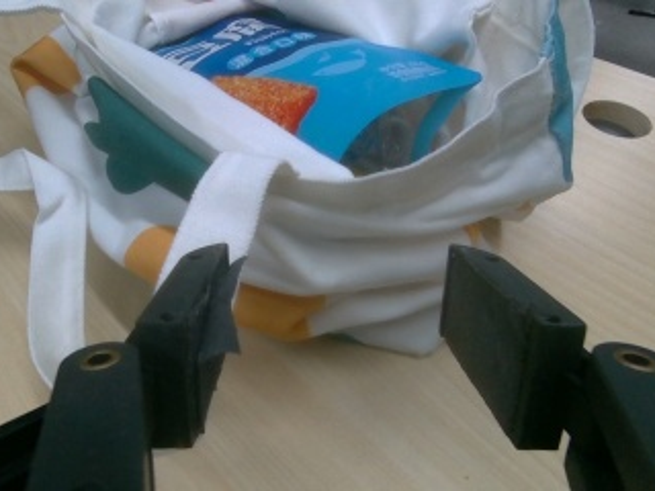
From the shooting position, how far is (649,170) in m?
0.335

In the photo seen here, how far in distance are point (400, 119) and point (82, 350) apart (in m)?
0.196

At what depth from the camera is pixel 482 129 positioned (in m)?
0.160

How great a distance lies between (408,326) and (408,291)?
0.024m

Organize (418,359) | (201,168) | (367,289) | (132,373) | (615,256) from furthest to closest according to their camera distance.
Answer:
(615,256) > (418,359) > (367,289) > (201,168) > (132,373)

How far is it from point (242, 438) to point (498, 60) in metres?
0.238

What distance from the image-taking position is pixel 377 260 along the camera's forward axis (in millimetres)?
179

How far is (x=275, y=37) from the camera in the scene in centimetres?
25.8

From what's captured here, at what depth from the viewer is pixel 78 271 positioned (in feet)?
0.669

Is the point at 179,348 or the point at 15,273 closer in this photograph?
the point at 179,348

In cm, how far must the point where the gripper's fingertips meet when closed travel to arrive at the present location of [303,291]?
5.6

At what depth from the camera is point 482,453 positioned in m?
0.200

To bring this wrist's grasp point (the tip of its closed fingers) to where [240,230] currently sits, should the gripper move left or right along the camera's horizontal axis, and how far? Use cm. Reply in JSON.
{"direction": "left", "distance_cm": 2.6}

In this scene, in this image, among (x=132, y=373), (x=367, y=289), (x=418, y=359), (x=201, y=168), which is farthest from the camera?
(x=418, y=359)

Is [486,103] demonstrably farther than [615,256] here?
No

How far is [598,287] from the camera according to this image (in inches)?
10.37

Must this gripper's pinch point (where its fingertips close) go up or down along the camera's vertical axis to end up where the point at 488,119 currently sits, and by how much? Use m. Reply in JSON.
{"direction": "up", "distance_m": 0.050}

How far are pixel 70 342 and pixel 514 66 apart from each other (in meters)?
0.264

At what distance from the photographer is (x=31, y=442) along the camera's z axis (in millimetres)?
62

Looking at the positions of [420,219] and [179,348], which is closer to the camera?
[179,348]

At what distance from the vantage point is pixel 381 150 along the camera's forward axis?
0.234 m

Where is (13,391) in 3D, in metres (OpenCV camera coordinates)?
(-0.152, 0.071, 0.204)

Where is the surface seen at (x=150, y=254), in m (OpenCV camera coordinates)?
(-0.076, 0.004, 0.187)

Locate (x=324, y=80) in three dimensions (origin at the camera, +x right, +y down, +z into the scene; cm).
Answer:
(-0.2, -7.8, 21.1)

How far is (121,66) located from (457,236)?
0.177 m

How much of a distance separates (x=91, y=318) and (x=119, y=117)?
4.34 inches

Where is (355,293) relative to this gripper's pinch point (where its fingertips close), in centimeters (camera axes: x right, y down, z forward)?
(1.1, 1.4, 7.6)
